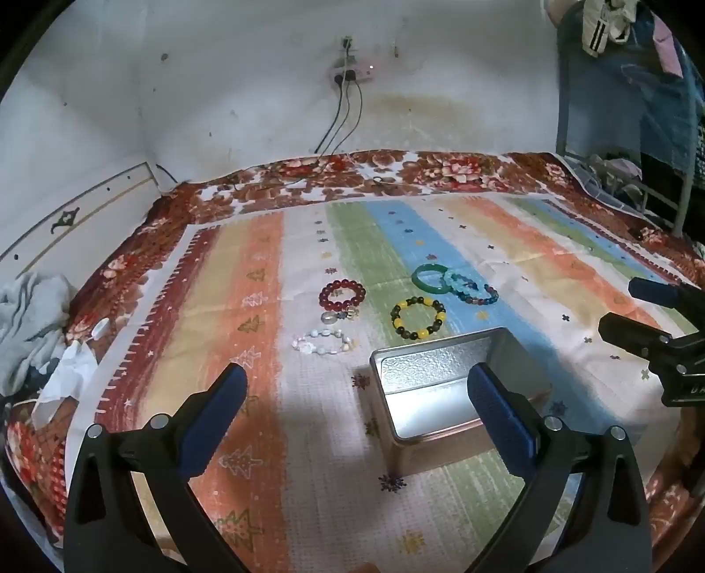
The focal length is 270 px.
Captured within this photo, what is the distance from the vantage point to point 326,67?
2.745 ft

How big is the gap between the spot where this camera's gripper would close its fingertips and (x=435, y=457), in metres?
0.120

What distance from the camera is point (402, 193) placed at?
32.84 inches

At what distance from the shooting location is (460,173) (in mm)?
958

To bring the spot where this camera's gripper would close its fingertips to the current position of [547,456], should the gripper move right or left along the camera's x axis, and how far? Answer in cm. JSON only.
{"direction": "right", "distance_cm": 5.1}

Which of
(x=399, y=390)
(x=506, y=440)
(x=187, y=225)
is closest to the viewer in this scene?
(x=506, y=440)

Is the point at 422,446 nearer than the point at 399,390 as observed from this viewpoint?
Yes

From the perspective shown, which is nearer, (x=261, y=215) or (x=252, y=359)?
(x=252, y=359)

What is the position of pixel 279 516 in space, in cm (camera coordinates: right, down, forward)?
(-6.3, 18.2, 15.5)

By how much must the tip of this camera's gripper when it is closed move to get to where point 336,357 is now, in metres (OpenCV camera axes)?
(-0.024, 0.044, 0.183)

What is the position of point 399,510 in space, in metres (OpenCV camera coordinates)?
(0.034, 0.176, 0.163)

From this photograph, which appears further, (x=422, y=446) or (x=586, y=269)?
(x=586, y=269)

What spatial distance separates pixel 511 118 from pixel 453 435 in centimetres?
149.2

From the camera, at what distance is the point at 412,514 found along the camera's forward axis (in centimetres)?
15.9

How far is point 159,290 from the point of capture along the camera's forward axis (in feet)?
1.472

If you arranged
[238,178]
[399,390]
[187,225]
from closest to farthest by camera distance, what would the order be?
[399,390]
[187,225]
[238,178]

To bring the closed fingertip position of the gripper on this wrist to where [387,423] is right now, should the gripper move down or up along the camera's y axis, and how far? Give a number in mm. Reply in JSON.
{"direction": "down", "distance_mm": 58}

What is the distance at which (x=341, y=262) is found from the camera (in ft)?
1.625

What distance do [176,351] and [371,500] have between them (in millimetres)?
317

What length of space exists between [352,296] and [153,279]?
0.459 metres

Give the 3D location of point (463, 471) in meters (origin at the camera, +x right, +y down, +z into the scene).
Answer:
(0.093, 0.158, 0.185)

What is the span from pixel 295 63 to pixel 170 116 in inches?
24.21

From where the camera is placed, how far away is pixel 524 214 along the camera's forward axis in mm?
696

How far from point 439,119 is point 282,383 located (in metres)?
1.239

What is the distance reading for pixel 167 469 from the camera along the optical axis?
0.045 metres

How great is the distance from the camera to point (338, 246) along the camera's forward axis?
54.5cm

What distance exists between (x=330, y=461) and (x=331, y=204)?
0.678 m
